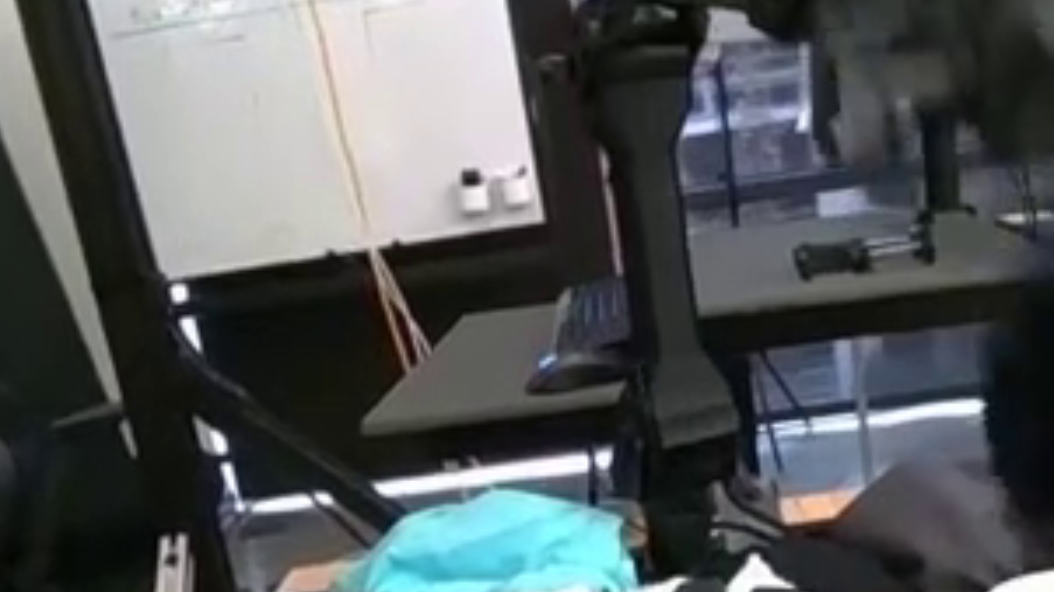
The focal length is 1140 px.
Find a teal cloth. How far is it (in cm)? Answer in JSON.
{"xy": [509, 544], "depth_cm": 79.2}
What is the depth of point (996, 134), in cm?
40.2
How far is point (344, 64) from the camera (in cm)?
336.8
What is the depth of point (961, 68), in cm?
39.9
